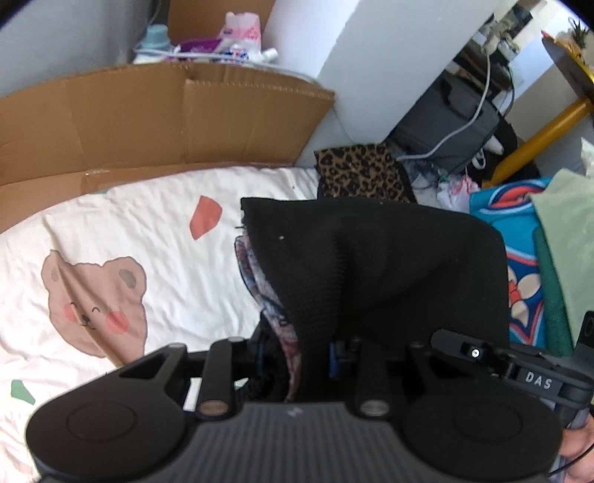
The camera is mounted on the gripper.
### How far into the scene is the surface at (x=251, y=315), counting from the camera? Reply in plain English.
Measured from the camera, the surface at (x=251, y=315) is 0.40 m away.

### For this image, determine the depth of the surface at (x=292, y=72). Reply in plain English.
The z-distance from the camera to the surface at (x=292, y=72) is 0.36 m.

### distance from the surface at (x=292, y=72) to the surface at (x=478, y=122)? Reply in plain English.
The real-world distance between the surface at (x=292, y=72) and the surface at (x=478, y=122) is approximately 0.62 m.

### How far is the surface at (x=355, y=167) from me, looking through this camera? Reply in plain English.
The estimated depth of the surface at (x=355, y=167) from the camera is 0.48 m.

